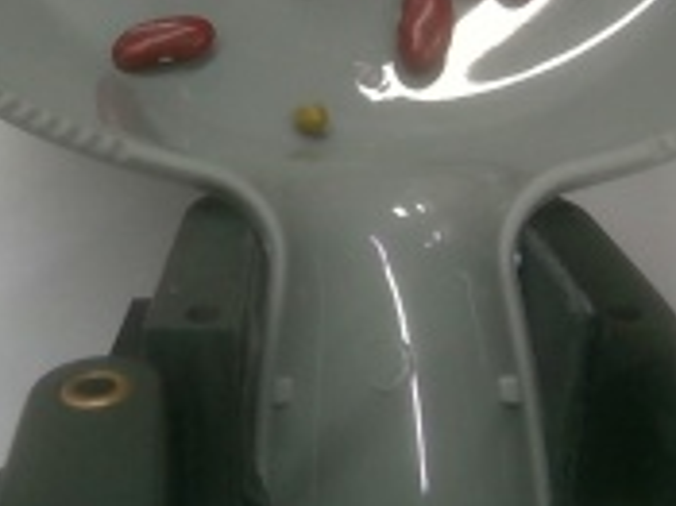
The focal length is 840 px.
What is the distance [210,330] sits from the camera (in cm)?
7.5

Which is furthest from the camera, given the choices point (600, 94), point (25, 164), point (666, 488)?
point (25, 164)

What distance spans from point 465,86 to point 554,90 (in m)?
0.014

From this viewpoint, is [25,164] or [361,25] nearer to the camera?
[361,25]

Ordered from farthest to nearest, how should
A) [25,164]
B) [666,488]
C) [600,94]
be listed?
[25,164], [600,94], [666,488]

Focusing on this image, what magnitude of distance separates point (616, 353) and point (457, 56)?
7.6cm

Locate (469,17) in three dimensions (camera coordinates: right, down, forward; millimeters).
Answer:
(23, -41, 144)

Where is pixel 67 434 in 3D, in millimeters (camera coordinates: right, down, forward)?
(-21, 14, 65)

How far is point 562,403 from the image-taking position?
0.082m

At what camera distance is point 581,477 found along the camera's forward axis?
0.264ft

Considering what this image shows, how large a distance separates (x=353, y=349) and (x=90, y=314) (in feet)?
0.267

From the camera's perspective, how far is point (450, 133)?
13.1 cm

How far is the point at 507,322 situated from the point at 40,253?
10.3 centimetres

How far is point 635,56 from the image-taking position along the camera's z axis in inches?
5.24

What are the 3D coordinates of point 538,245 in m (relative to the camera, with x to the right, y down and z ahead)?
(0.021, -0.001, 0.088)

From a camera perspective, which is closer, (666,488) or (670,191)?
(666,488)

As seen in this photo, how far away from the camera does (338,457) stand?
0.081 meters

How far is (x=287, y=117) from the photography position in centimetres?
13.4

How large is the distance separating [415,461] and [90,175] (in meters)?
0.110

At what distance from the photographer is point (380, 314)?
0.087 meters

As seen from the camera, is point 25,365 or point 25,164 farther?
point 25,164

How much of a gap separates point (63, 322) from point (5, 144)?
0.145 ft

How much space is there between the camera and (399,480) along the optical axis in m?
0.079
